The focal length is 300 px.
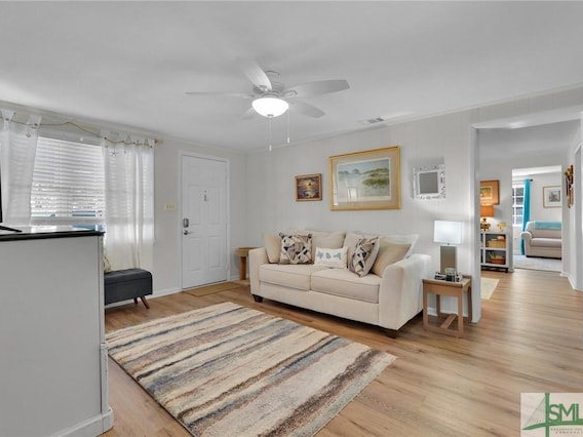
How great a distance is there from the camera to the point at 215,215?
5.24 metres

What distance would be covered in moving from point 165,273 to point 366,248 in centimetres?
298

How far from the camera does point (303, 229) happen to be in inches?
192

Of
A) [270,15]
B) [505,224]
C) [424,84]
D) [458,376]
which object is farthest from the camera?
[505,224]

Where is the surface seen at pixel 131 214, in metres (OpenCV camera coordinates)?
(-2.10, -0.05, 4.05)

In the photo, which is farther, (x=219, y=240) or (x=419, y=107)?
(x=219, y=240)

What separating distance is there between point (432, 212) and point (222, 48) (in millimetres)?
2811

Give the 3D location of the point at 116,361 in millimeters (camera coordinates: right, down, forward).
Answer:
(-1419, 1163, 2496)

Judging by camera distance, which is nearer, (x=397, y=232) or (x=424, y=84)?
(x=424, y=84)

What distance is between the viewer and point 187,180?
4.83 m

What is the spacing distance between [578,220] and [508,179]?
7.01 feet

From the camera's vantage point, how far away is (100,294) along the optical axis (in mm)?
1722

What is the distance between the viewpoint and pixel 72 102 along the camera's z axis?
3.12 meters

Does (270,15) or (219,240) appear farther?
(219,240)

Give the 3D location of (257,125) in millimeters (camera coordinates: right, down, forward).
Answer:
(-447, -1219, 3991)

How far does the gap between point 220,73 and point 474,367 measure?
3.05 metres

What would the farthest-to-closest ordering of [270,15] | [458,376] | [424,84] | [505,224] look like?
1. [505,224]
2. [424,84]
3. [458,376]
4. [270,15]

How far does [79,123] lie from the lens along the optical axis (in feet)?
12.1

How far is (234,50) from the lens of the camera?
2.12 metres

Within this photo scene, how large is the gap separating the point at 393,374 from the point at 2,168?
411cm

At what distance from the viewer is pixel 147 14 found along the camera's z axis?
176cm

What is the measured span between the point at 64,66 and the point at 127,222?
210 centimetres

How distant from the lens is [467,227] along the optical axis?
10.7 feet
